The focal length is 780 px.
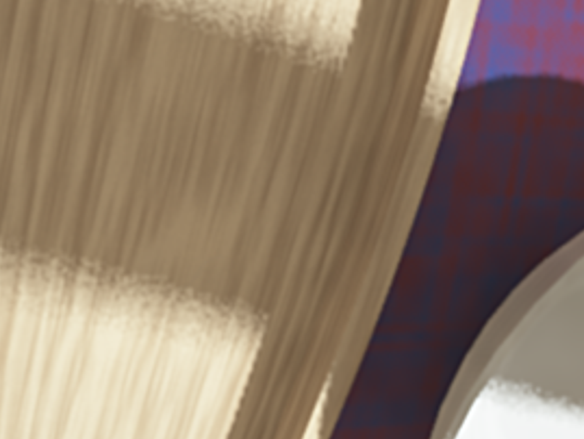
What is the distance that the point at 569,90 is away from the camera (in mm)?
190

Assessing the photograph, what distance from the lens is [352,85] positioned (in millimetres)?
170

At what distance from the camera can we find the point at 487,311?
0.206 meters

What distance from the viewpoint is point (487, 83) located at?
183mm

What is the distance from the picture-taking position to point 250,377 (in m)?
0.189
